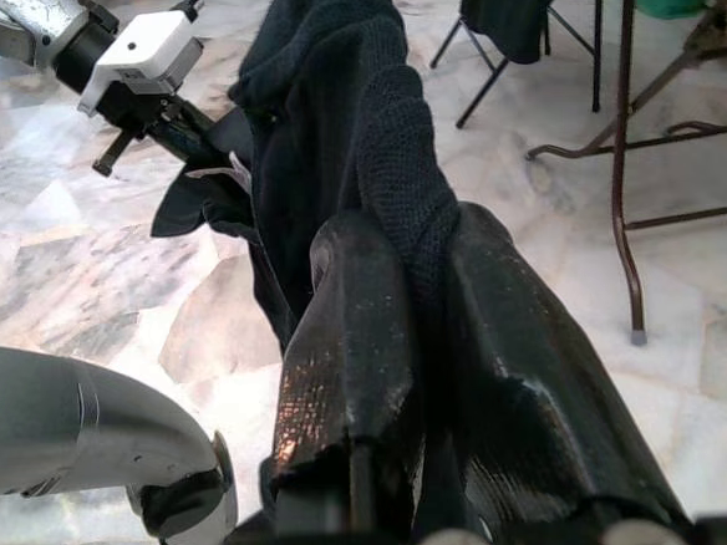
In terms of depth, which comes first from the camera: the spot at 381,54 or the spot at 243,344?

It's the spot at 381,54.

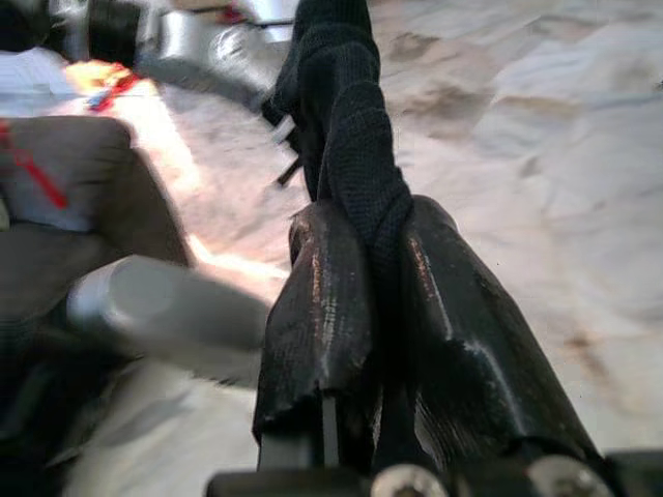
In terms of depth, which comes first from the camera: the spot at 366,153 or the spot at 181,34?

It's the spot at 366,153.

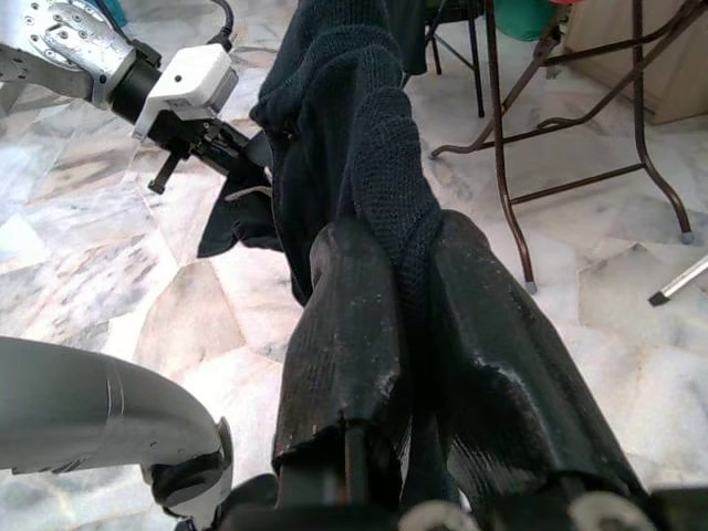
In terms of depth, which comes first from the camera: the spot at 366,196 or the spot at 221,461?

It's the spot at 366,196.

